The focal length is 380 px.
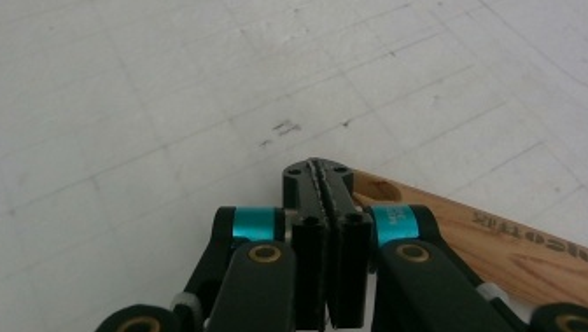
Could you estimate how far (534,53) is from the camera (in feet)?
0.526

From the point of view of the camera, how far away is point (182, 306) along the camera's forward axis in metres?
0.062

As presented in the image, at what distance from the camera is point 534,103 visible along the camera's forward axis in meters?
0.147

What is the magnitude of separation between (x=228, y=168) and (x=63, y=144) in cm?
5.4

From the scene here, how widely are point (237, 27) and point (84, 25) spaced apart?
59 mm

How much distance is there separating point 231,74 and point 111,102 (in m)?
0.043

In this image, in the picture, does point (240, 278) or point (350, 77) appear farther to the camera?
point (350, 77)

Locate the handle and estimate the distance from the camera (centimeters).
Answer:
(536, 250), 8.4 centimeters

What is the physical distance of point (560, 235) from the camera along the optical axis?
122mm

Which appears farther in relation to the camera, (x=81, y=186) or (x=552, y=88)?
(x=552, y=88)

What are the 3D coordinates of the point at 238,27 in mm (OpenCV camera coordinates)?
(-22, -55, 151)

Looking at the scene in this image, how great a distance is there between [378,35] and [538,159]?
7.4 centimetres

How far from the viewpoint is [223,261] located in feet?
0.240

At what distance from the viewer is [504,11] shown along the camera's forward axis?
0.562ft

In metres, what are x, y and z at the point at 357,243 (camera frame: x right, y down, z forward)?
(0.012, 0.015, 0.074)

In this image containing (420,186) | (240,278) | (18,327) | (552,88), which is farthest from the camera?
(552,88)

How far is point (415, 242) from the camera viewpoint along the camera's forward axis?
0.071m

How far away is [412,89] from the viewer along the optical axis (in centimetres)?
14.4
